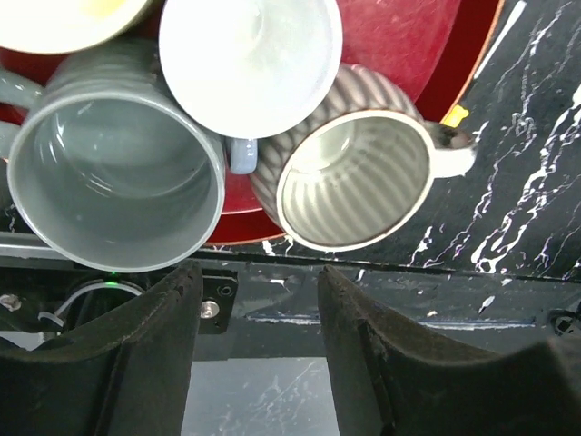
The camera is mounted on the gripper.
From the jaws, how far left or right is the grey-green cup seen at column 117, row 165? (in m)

Roughly 0.081 m to the left.

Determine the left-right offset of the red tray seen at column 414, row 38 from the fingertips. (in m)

Looks like 0.095 m to the right.

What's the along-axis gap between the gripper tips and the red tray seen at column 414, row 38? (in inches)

6.3 in more.

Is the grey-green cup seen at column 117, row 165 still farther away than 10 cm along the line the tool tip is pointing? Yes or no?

no

